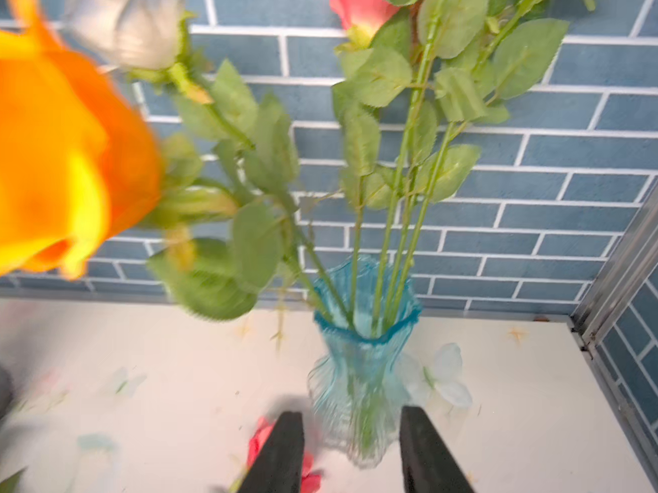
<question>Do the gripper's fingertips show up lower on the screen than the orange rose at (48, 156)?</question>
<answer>Yes.</answer>
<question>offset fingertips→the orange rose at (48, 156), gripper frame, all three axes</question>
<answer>78 mm left, 64 mm up, 24 mm forward.</answer>
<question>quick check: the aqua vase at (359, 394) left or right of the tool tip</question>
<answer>Right.</answer>
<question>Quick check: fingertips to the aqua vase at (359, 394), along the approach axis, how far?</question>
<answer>132 mm.</answer>
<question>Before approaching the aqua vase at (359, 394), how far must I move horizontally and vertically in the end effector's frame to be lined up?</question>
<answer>12 mm right, 151 mm down.</answer>
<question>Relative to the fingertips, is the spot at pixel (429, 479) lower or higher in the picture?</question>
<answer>Lower.</answer>
